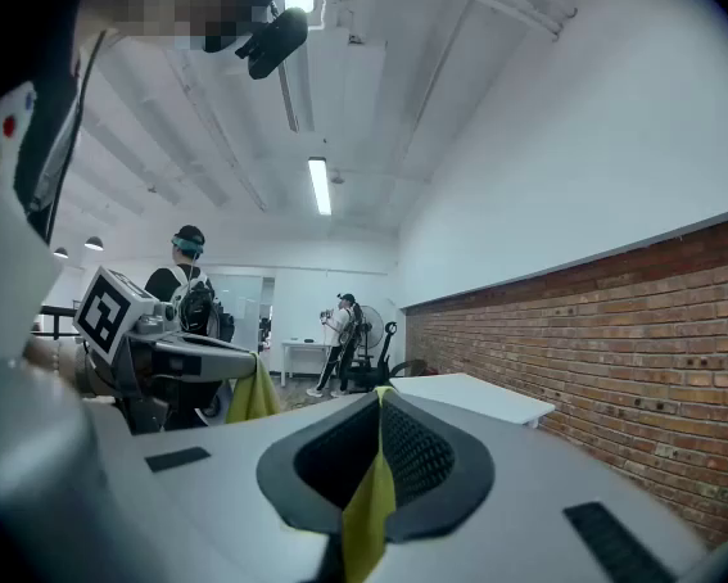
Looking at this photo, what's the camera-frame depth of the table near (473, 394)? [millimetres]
Approximately 899 mm.
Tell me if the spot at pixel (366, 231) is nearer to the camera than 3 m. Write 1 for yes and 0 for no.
0
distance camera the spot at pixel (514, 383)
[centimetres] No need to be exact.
Maybe 106 cm.
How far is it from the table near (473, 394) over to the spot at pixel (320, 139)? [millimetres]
It's about 3166 mm.
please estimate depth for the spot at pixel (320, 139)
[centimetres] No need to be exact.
Close to 222 cm.
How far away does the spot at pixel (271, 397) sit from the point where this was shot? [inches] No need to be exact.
8 in from the camera.
